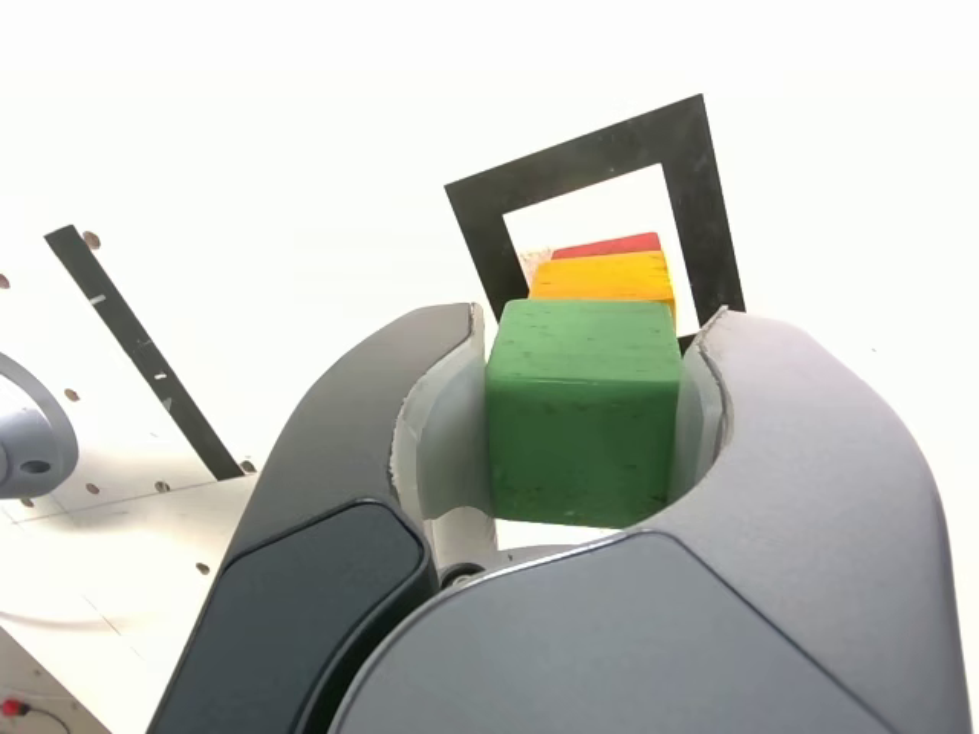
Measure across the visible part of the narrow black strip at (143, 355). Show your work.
True size ≈ 15.0 cm
Endpoints: (58, 231), (228, 478)
Size in pixels = sqrt((228 - 58)^2 + (478 - 231)^2) = 300 px
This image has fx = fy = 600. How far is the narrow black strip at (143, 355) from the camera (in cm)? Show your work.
Distance = focal length * true size / size in pixels = 600 * 15.0 / 300 = 30.0 cm
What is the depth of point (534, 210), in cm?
23.1
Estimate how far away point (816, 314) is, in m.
0.23
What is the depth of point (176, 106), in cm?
23.7
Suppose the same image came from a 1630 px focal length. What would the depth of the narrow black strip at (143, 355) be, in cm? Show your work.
Distance = focal length * true size / size in pixels = 1630 * 15.0 / 300 = 81.5 cm
